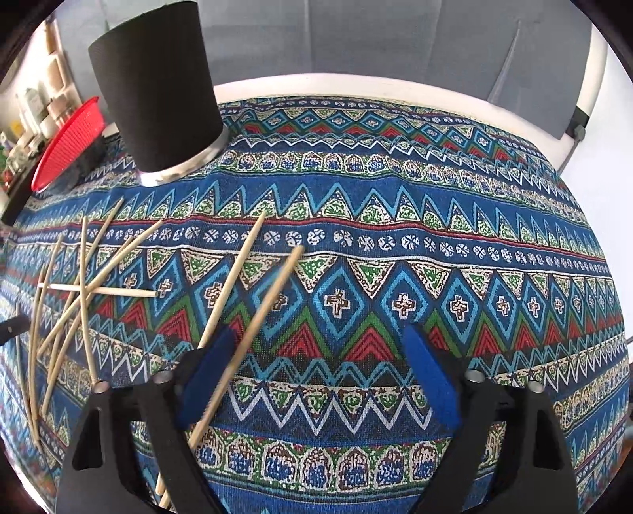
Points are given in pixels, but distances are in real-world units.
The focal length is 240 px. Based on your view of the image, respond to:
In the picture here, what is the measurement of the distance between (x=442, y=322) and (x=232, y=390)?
11.7 cm

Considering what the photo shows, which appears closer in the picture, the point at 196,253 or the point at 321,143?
the point at 196,253

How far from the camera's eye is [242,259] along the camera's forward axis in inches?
5.56

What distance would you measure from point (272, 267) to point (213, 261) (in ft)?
0.129

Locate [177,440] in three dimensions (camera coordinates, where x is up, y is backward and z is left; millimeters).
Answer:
(-44, -41, 35)

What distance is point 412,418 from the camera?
0.095m

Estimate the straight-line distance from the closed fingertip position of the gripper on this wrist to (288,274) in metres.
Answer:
0.035

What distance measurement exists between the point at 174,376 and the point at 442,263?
0.153 metres

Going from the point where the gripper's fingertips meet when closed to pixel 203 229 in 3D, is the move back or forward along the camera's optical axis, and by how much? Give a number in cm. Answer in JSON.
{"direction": "forward", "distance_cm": 2.8}

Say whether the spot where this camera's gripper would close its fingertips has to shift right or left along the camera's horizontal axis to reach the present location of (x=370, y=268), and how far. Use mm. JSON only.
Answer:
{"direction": "right", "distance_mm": 31}

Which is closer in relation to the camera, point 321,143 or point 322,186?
point 322,186

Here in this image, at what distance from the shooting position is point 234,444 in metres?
0.090

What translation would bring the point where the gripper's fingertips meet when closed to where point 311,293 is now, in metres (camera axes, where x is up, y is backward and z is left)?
(0.020, -0.002, 0.003)

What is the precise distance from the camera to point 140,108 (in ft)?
0.422

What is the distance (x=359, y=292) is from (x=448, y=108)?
373mm

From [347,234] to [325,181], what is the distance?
53 millimetres

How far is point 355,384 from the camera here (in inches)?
4.18

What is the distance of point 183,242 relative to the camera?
0.152 metres

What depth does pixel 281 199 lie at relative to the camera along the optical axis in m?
0.169

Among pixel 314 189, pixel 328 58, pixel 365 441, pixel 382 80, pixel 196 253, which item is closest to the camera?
pixel 365 441

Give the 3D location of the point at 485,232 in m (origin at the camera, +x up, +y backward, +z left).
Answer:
(0.024, -0.152, -0.129)

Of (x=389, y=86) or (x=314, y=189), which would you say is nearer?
(x=314, y=189)

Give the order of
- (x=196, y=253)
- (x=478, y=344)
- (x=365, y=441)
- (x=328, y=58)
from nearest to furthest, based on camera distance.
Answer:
(x=365, y=441) < (x=478, y=344) < (x=196, y=253) < (x=328, y=58)

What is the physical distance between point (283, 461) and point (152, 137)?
24.9cm

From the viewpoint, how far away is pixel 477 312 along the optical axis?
0.122 m

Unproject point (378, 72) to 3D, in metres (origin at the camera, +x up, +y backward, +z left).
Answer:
(0.324, -0.311, -0.106)

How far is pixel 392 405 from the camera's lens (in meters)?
0.099
